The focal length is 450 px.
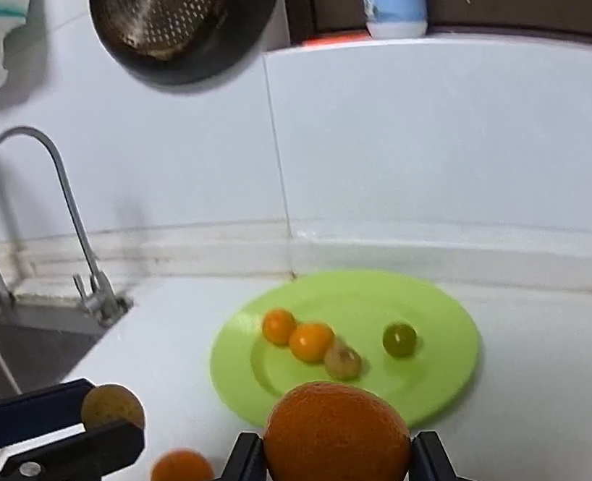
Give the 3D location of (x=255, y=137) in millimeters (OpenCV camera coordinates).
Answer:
(-43, -108, 459)

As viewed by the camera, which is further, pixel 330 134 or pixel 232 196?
pixel 232 196

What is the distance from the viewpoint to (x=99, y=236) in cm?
58.8

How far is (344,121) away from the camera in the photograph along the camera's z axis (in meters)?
0.422

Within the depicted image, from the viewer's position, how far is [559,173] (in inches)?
14.54

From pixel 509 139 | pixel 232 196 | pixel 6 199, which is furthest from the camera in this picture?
pixel 6 199

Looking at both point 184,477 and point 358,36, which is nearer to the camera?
point 184,477

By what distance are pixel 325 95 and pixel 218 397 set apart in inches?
11.42

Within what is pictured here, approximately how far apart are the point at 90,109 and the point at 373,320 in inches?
16.72

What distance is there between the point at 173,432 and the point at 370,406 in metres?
0.253

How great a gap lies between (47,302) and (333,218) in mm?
435

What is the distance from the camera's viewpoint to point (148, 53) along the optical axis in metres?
0.410

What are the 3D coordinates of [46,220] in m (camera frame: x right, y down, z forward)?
(-0.385, -0.047, 0.616)

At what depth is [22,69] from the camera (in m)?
0.509

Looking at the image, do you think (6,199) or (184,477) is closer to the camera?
(184,477)

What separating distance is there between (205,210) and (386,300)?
0.238m

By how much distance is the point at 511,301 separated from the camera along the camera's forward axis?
394 mm

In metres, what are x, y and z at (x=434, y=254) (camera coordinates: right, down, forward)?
(0.139, 0.012, 0.434)

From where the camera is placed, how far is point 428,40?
364 millimetres

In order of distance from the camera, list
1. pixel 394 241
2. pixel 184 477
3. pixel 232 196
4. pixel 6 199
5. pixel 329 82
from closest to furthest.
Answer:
1. pixel 184 477
2. pixel 329 82
3. pixel 394 241
4. pixel 232 196
5. pixel 6 199

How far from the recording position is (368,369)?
1.085 feet

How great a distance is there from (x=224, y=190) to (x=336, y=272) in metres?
0.158

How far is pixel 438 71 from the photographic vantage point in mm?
372
